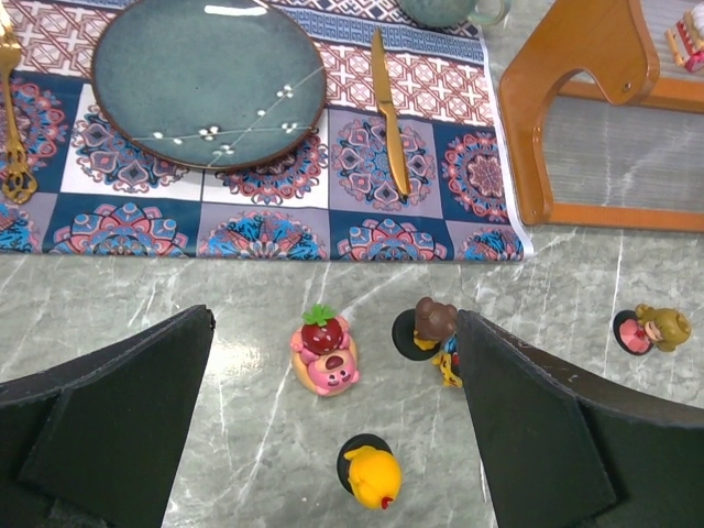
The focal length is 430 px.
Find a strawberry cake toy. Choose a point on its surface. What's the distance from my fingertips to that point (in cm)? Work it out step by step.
Where the fingertips would meet: at (333, 318), depth ≈ 14.9 cm
Strawberry cake toy: at (323, 349), depth ≈ 32.1 cm
Forward = object depth − fingertip depth = 32.1 − 14.9 = 17.2 cm
Right of the fingertips ≈ -1.4 cm
Down from the fingertips ≈ 4.4 cm
Total distance = √(forward² + right² + down²) = √(17.2² + (-1.4)² + 4.4²) = 17.8 cm
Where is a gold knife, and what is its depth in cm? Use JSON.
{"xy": [380, 74], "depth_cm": 47.2}
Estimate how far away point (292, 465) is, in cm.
33.3
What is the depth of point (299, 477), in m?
0.331
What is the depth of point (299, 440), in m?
0.340
